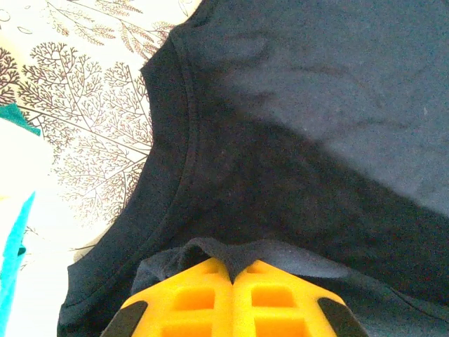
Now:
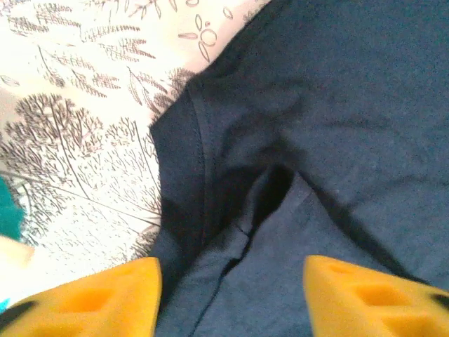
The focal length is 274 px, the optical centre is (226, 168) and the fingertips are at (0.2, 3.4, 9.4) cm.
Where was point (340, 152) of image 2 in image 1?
[306, 95]
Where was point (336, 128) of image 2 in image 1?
[300, 74]
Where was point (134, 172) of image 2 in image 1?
[129, 109]
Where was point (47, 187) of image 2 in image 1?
[57, 120]
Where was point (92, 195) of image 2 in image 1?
[94, 128]
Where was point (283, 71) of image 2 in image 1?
[250, 22]
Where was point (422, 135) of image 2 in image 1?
[378, 82]
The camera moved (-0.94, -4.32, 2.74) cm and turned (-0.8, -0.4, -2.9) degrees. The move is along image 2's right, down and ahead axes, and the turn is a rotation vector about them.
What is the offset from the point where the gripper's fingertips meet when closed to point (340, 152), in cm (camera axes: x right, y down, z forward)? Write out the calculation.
Match in image 1: (306, 95)
Lens distortion: small
Corrected for the turn = (306, 95) rotated by (0.8, 0.4, 2.9) degrees = (312, 95)
Disparity in y = 95 - 152 = -57 px
Pixels from centre = 95 - 168 = -73 px
Depth = (focal length × move down - pixels from centre × move ahead) / disparity = (274 × (-4.32) - (-73) × 2.74) / (-57) = (-1183.68 - (-200.02)) / (-57) = -983.66 / (-57) = 17.3 cm
Right of the camera = (x - centre x) × depth / focal length = (340 - 226) × 17.3 / 274 = 7.2 cm
Down from the camera = (y - centre y) × depth / focal length = (152 - 168) × 17.3 / 274 = -1.0 cm
From the fingertips = (right, down, depth) - fingertips = (7.2, -1.0, 17.3) - (0.2, 3.4, 9.4) = (7.0, -4.4, 7.9) cm
Between the fingers? no
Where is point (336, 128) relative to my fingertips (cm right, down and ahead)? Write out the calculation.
Match in image 1: (300, 74)
Lens distortion: small
Corrected for the turn = (300, 74) rotated by (0.8, 0.4, 2.9) degrees = (307, 73)
Disparity in y = 73 - 128 = -55 px
Pixels from centre = 73 - 168 = -95 px
Depth = (focal length × move down - pixels from centre × move ahead) / disparity = (274 × (-4.32) - (-95) × 2.74) / (-55) = (-1183.68 - (-260.3)) / (-55) = -923.38 / (-55) = 16.8 cm
Right of the camera = (x - centre x) × depth / focal length = (336 - 226) × 16.8 / 274 = 6.7 cm
Down from the camera = (y - centre y) × depth / focal length = (128 - 168) × 16.8 / 274 = -2.5 cm
From the fingertips = (right, down, depth) - fingertips = (6.7, -2.5, 16.8) - (0.2, 3.4, 9.4) = (6.5, -5.9, 7.4) cm
Between the fingers? no
